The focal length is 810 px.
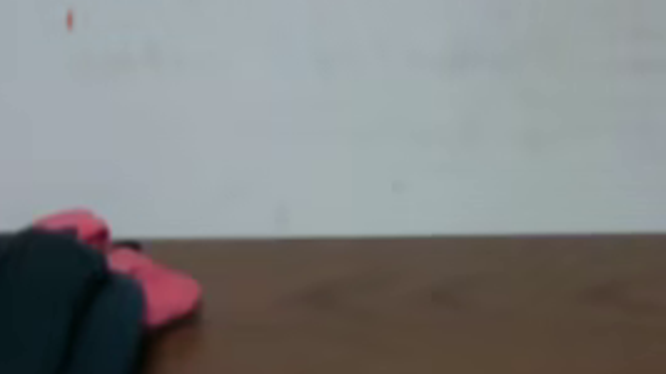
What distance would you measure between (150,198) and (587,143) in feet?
1.11

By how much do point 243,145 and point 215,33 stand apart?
0.278 ft

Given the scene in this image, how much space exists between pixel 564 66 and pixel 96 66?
340mm

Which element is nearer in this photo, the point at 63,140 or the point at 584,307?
the point at 584,307

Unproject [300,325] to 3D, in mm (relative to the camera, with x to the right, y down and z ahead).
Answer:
(-19, 89, 525)

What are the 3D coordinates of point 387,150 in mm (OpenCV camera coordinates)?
(44, -27, 621)

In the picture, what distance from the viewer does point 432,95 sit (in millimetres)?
604

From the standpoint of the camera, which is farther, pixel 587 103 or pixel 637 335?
pixel 587 103

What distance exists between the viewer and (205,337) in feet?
1.70

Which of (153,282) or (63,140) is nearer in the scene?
(153,282)

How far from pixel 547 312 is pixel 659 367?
0.09 metres

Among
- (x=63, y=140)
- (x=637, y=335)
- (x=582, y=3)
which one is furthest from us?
(x=63, y=140)

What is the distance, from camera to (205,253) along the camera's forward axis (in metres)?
0.63

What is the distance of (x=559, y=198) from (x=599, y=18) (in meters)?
0.14

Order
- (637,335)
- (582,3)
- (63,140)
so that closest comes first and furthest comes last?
(637,335)
(582,3)
(63,140)

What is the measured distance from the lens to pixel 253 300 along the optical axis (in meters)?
0.56

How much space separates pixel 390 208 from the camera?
25.10 inches

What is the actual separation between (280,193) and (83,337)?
22.8 cm

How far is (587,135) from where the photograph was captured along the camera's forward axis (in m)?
0.61

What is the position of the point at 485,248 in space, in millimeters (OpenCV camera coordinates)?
(120, 48, 626)

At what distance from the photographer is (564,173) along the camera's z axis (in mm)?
622

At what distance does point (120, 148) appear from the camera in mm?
627

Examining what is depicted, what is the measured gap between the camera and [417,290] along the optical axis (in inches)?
22.19
